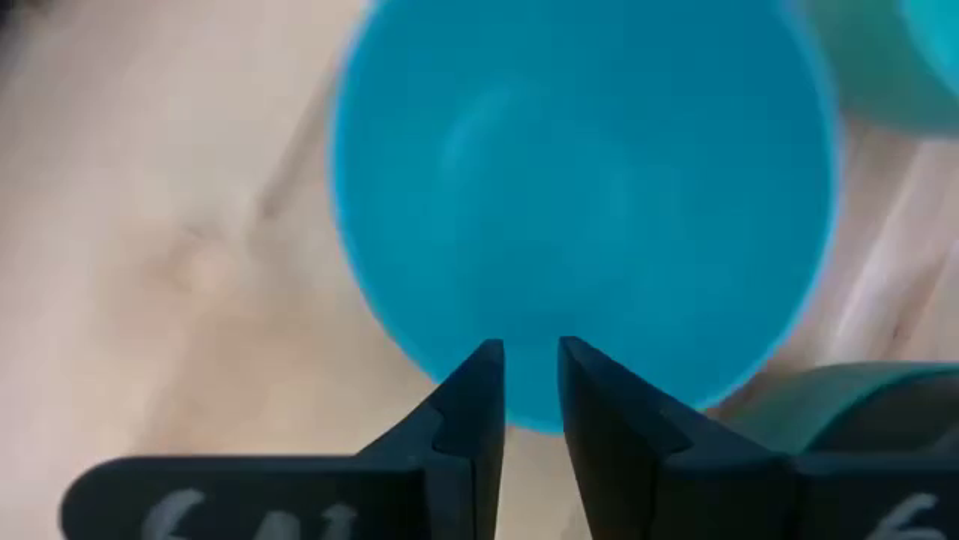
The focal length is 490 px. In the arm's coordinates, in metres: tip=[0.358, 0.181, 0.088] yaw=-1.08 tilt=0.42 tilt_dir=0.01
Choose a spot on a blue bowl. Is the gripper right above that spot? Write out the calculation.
Blue bowl: at (585, 143)
Going straight down, the gripper lands at: (474, 330)
Gap right in the picture ≈ 0.046 m
Gap up in the picture ≈ 0.073 m
Picture right, in the arm's axes = (cos(yaw), sin(yaw)) = (cos(-1.08), sin(-1.08)) = (0.471, -0.882)
Picture up, in the arm's axes = (-sin(yaw), cos(yaw)) = (0.882, 0.471)
Move = gap right × picture right + gap up × picture up = 0.046 × (0.471, -0.882) + 0.073 × (0.882, 0.471) = (0.086, -0.006) m
Goal = tip + move = (0.358, 0.181) + (0.086, -0.006) = (0.444, 0.175) m
Distance to move = √(0.086² + (-0.006)²) = 0.086 m
Lined up (within 0.02 m)? 0.086 ≥ 0.02, so no
